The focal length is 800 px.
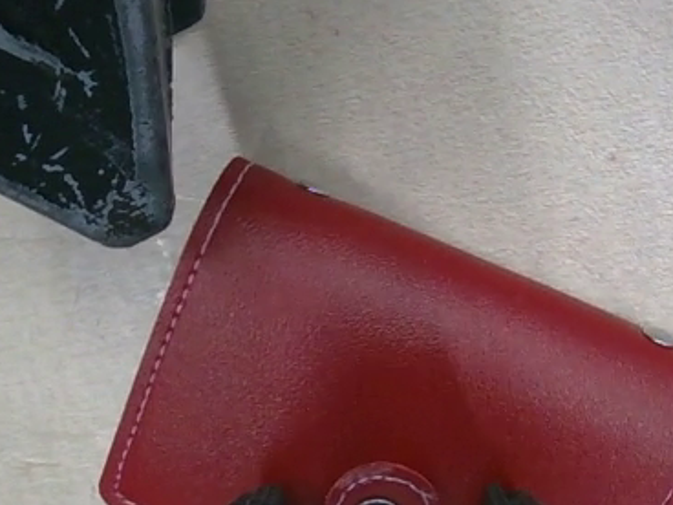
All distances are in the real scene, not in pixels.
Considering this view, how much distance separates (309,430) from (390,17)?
0.268 feet

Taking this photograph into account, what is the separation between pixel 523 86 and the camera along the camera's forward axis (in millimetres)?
157

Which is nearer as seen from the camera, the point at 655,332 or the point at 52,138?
the point at 52,138

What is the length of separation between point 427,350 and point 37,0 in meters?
0.087

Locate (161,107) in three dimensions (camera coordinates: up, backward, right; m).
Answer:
(0.018, -0.105, -0.022)

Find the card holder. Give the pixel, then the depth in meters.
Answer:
[414, 363], 0.147 meters

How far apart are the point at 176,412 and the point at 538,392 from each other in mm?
69

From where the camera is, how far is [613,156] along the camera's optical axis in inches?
6.15

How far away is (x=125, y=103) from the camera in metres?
0.103

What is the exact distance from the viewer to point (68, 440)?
179 mm

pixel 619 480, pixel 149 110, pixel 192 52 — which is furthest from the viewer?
pixel 192 52

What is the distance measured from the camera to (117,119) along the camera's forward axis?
0.104 m

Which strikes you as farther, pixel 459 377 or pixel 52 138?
pixel 459 377

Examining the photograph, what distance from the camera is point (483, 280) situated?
150mm

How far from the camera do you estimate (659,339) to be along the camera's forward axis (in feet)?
0.493

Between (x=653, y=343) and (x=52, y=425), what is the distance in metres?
0.130

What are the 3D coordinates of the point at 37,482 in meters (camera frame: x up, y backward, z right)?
(-0.053, -0.182, -0.068)

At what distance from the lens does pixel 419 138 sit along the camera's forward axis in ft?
0.528
